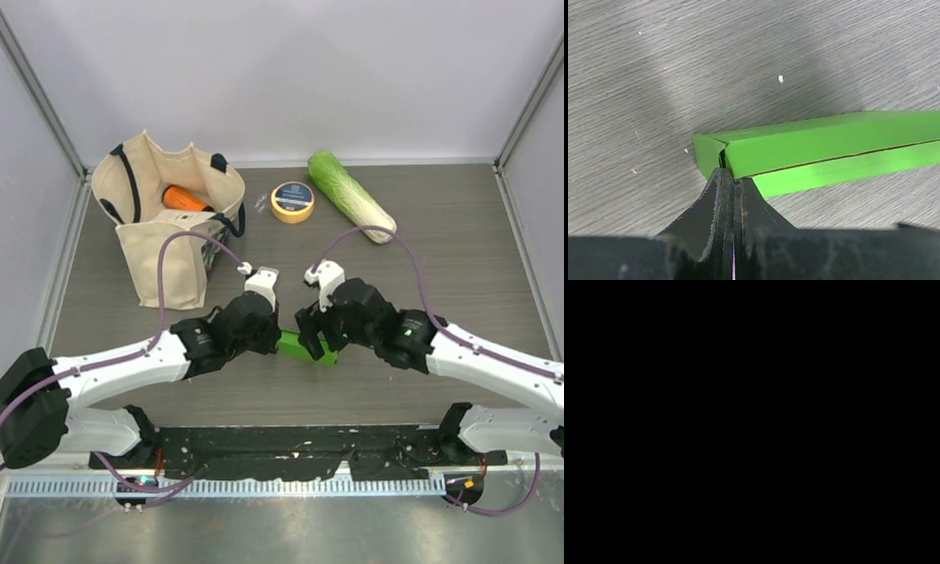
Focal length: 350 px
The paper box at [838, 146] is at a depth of 16 cm.
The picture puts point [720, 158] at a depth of 17 cm.
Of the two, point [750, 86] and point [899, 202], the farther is point [899, 202].
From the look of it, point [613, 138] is 21 cm from the camera.
